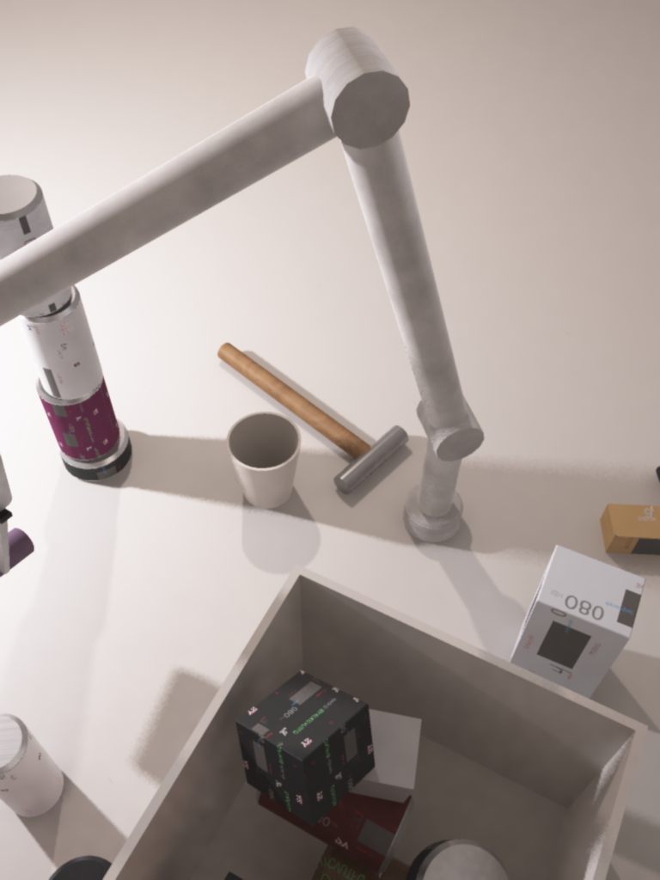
> Tell me which of the cup seen at (265, 450) and point (204, 876) sits nearer to the lens.
point (204, 876)
> Report the depth value at the box seen at (577, 621). [centimeters] Digits only.
75.0
> How far are point (276, 492) and the box seen at (577, 621) from each other? [centimeters] Digits only.
37.7
> whats closer to the camera the hammer seen at (320, 422) or point (333, 149)
hammer seen at (320, 422)
> Give me the range from the camera to the can seen at (26, 770). [centimeters] Digits only.
71.6
> How far is the hammer seen at (320, 422) located from the cup seen at (265, 450)? [centimeters] Digits only.
8.7
> Can you tell me which is farther away, point (450, 102) or point (276, 492)?
point (450, 102)
